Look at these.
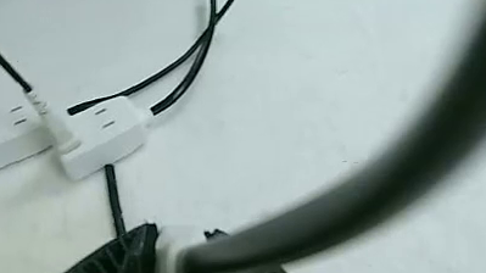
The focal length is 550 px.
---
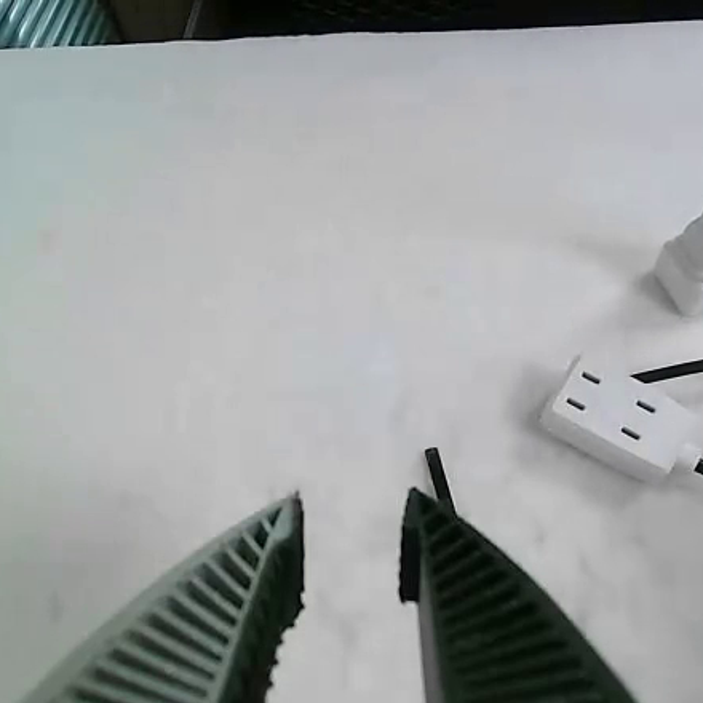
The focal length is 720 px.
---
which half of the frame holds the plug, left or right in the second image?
Right
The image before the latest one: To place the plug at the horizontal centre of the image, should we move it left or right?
Right
